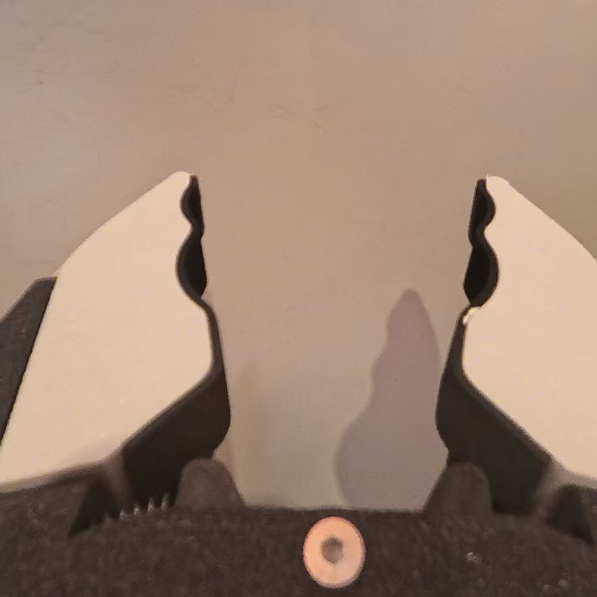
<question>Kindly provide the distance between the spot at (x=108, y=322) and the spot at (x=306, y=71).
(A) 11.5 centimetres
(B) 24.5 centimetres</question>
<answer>B</answer>
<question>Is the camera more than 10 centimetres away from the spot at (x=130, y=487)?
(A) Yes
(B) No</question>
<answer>B</answer>
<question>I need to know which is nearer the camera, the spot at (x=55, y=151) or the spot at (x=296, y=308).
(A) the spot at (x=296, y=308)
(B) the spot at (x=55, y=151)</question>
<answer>A</answer>
